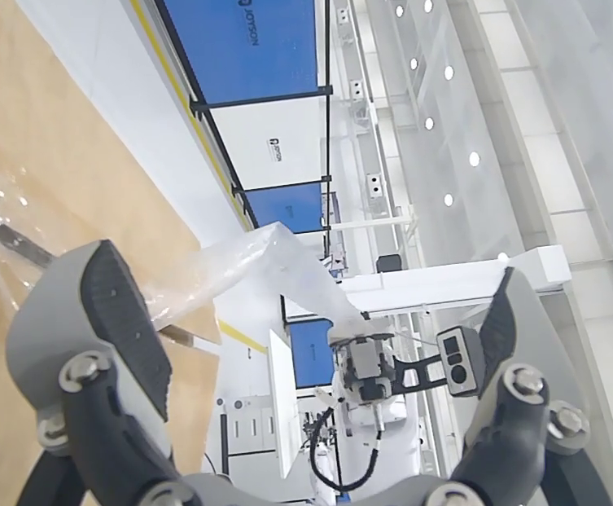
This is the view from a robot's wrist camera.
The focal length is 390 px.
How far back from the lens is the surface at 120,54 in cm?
204
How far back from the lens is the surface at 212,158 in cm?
381
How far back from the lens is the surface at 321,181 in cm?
465
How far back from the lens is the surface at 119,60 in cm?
201
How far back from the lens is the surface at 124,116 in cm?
203
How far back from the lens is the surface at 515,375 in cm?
8
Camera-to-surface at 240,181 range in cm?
445
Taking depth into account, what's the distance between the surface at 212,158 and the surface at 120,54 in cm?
178
